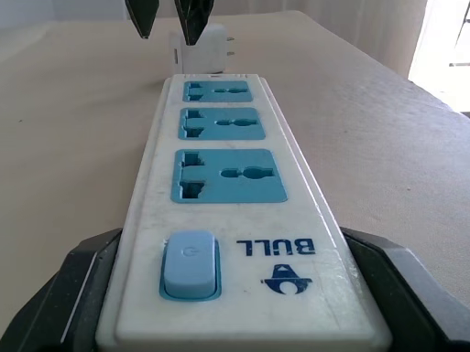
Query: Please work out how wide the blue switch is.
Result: Roughly 12 mm
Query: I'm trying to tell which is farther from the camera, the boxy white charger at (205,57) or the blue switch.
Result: The boxy white charger
